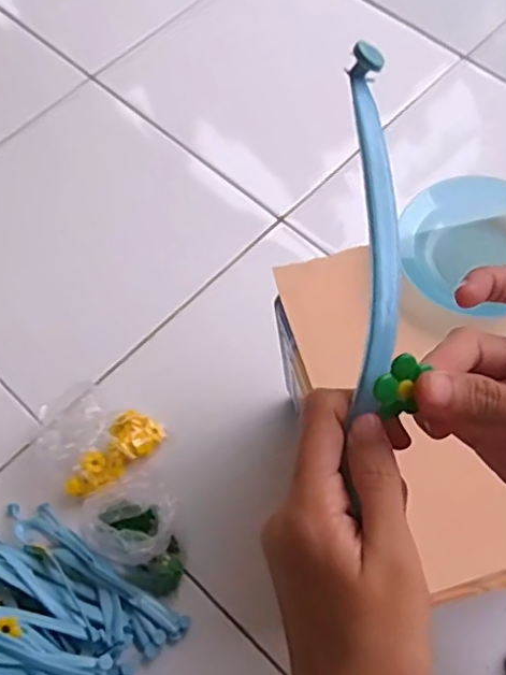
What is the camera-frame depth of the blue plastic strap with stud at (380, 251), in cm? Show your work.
Edge pixels: (375, 47), (373, 413)
True size parallel to the image plane ≈ 13.2 cm
Apparent size = √((375 − 373)² + (413 − 47)²) = 366 px
Focal length ≈ 640 px
Distance from the camera = focal length × true size ÷ apparent size = 640 × 13.2 ÷ 366 = 23.1 cm
